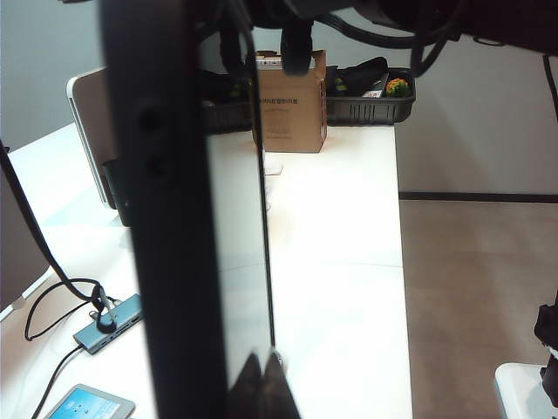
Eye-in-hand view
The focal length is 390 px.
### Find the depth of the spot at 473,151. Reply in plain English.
The spot at 473,151 sits about 7.3 ft away.

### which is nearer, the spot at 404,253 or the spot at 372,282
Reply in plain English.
It's the spot at 372,282.

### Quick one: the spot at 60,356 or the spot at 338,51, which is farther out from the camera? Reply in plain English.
Farther: the spot at 338,51

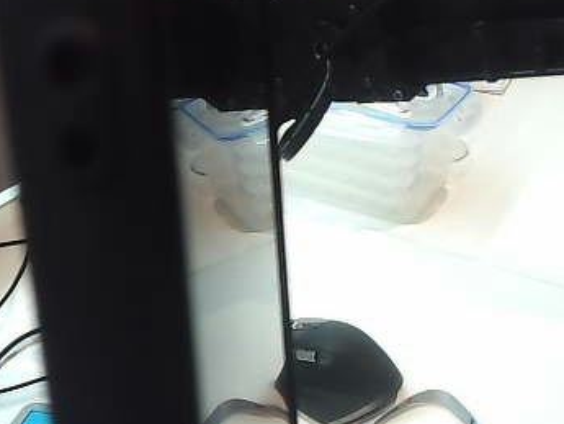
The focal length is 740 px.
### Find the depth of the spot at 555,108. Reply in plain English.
The spot at 555,108 sits about 3.3 ft away.

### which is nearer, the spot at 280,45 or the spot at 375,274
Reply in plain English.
It's the spot at 280,45.

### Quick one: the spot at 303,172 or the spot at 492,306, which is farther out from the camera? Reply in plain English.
Farther: the spot at 303,172

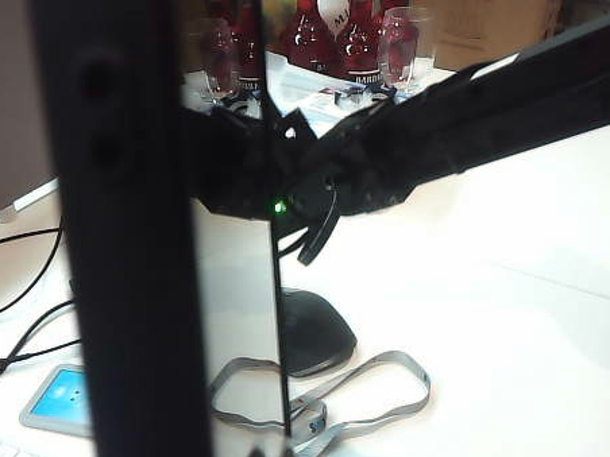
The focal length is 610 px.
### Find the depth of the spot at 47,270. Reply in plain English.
The spot at 47,270 sits about 2.2 ft away.

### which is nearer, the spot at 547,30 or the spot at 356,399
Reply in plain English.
It's the spot at 356,399.

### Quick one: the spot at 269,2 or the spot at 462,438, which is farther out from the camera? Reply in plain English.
Farther: the spot at 269,2

